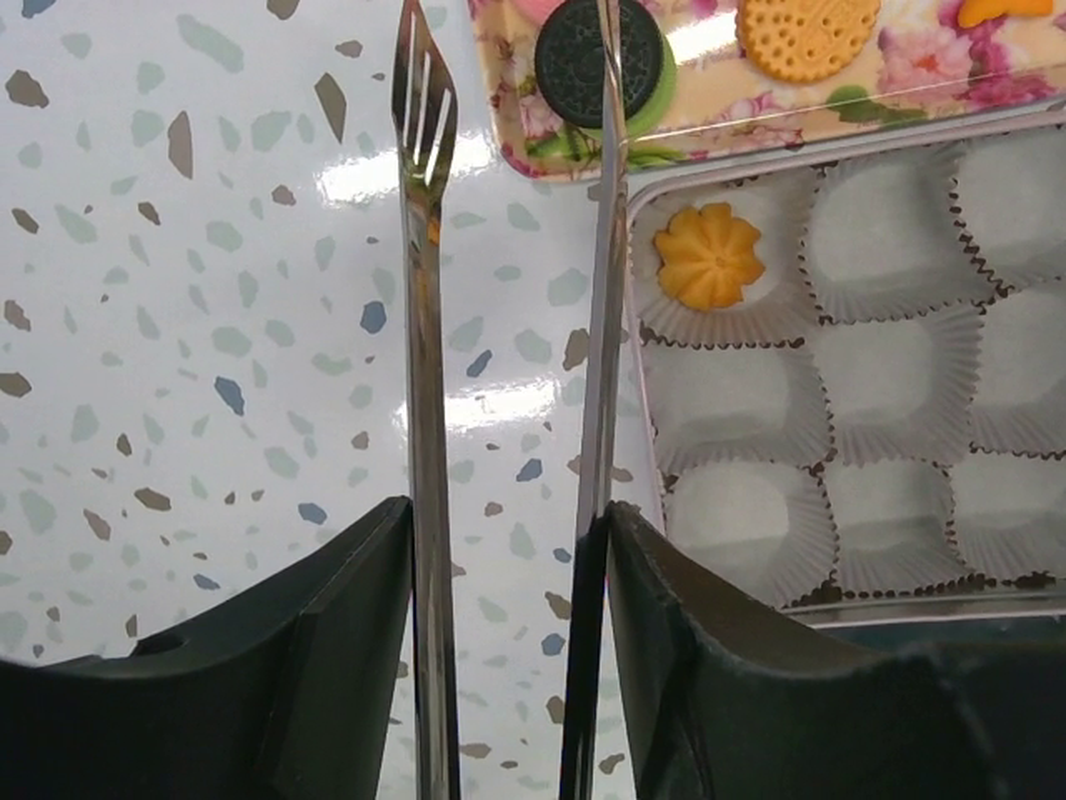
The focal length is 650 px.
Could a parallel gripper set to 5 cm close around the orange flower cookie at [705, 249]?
yep
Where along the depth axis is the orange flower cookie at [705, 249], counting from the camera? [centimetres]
That's 25.4 cm.
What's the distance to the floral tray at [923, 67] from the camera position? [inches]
Roughly 9.4 in.
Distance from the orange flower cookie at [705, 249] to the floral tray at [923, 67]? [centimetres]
roughly 10.2 cm
